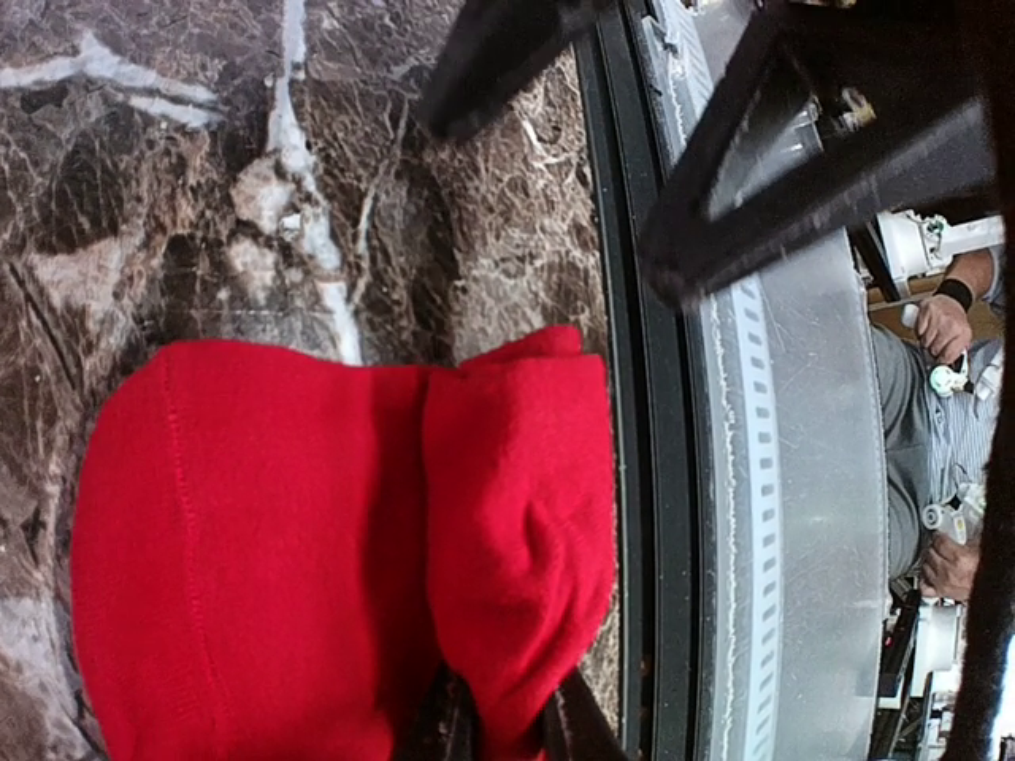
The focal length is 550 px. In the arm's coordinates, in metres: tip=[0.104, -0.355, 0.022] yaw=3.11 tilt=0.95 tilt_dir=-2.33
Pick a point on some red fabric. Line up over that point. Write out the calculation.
Red fabric: at (305, 530)
Going straight down, the gripper lands at: (463, 653)
Gap right in the picture ≈ -0.036 m
Gap up in the picture ≈ 0.026 m
Picture right, in the arm's axes = (cos(yaw), sin(yaw)) = (cos(3.11), sin(3.11)) = (-1.000, 0.032)
Picture up, in the arm's axes = (-sin(yaw), cos(yaw)) = (-0.032, -1.000)
Move = gap right * picture right + gap up * picture up = -0.036 * (-1.000, 0.032) + 0.026 * (-0.032, -1.000) = (0.035, -0.027) m
Target = tip + move = (0.104, -0.355) + (0.035, -0.027) = (0.139, -0.382) m
Length of the move = sqrt(0.035^2 + (-0.027)^2) = 0.044 m
Lined up before moving (within 0.02 m)? 0.044 >= 0.02, so no
